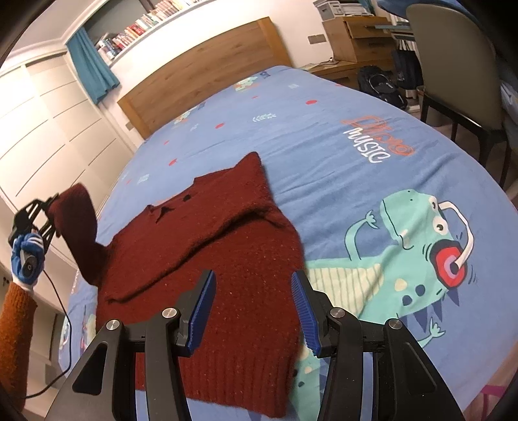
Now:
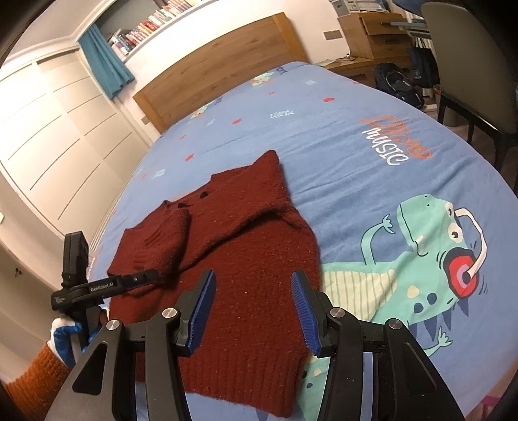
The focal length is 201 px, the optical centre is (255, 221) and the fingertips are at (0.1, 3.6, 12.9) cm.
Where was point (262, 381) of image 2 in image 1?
[253, 381]
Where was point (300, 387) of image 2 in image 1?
[291, 386]
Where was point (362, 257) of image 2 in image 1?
[347, 253]
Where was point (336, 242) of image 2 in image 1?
[320, 240]
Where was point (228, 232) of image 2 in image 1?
[211, 234]
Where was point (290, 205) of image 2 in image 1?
[273, 204]
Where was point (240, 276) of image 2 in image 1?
[225, 276]
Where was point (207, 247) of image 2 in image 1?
[190, 249]
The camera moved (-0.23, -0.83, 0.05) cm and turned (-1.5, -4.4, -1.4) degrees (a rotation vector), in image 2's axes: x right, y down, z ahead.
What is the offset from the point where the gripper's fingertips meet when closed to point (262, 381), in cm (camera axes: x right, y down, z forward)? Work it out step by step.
In image 1: (253, 381)
Lens distortion: too large to triangulate
Estimated depth ≈ 17.8 cm
Right of the camera ≈ 0.8 cm
Down from the camera ≈ 18.6 cm
Offset = (right, down, depth) - fingertips = (0.8, 18.6, 17.8) - (0.1, 3.6, 12.9) = (0.7, 15.0, 4.9) cm
Between the fingers? no
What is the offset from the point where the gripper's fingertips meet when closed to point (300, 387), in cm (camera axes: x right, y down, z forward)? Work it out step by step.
In image 1: (291, 386)
Lens distortion: too large to triangulate
Estimated depth ≈ 16.4 cm
Right of the camera ≈ 5.1 cm
Down from the camera ≈ 18.8 cm
Offset = (right, down, depth) - fingertips = (5.1, 18.8, 16.4) - (0.1, 3.6, 12.9) = (5.0, 15.2, 3.5) cm
Between the fingers? no
